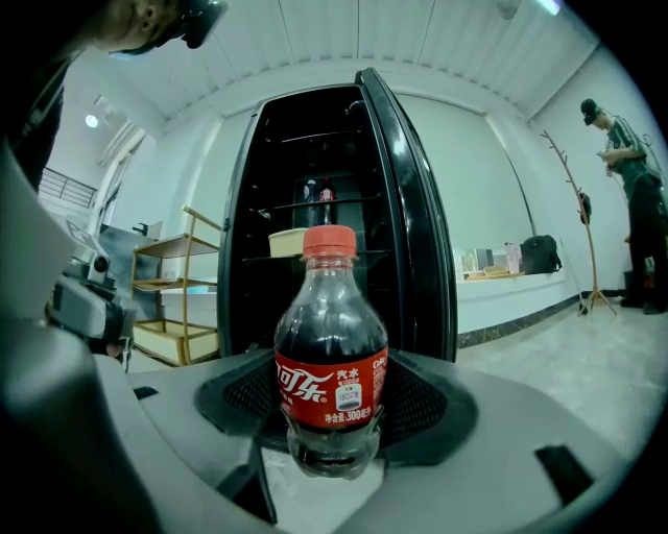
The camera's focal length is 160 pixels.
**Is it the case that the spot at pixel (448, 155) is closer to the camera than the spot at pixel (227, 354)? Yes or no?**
No.

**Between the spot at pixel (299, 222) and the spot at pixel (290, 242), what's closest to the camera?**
The spot at pixel (290, 242) is closest.

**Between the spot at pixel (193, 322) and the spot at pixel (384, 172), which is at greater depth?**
The spot at pixel (193, 322), I'd say.

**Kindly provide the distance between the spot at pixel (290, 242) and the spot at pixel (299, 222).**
Straight line: 13.6 in.

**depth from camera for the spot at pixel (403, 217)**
Somewhere near 9.7 in.

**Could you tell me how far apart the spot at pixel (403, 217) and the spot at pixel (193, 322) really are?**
approx 49.5 in

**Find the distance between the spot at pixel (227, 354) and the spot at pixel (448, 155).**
roughly 74.6 in

